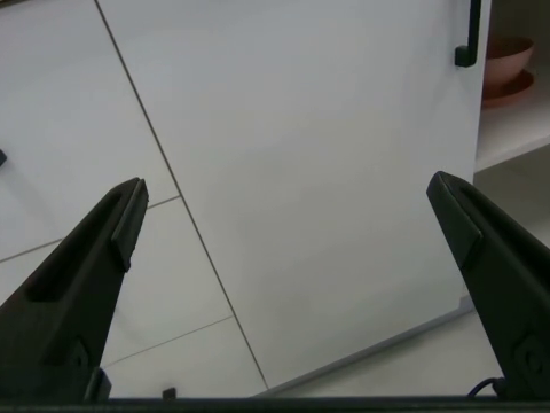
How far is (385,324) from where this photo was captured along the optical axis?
0.660 m

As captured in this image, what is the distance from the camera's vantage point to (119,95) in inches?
14.10

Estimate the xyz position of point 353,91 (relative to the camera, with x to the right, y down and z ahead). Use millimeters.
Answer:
(86, -126, 424)

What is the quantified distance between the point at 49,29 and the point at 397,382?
0.771 m

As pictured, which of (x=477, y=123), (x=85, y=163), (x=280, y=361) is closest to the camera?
(x=85, y=163)

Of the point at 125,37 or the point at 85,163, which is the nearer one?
the point at 125,37

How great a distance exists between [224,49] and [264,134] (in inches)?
3.83

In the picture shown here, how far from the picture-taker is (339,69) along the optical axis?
407 millimetres

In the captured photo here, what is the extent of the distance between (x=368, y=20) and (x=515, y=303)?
367 mm

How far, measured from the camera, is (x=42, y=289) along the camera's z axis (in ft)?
0.273

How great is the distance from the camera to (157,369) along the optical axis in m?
0.559

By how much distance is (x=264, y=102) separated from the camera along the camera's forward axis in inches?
15.81

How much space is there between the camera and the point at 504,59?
2.182 ft

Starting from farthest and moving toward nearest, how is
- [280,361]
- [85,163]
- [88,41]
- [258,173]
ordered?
[280,361], [258,173], [85,163], [88,41]

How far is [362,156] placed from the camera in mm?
472

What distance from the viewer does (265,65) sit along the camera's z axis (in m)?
0.382

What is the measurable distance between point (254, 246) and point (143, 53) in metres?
0.258

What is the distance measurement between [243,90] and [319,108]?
0.289 feet

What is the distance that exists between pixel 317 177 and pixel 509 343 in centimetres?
38.1

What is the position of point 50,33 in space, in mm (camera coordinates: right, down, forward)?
(-189, -146, 318)

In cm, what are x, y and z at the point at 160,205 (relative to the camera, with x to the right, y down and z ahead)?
(-12.9, 0.0, 42.7)

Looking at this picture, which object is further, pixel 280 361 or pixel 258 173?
pixel 280 361

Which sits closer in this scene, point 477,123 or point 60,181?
point 60,181
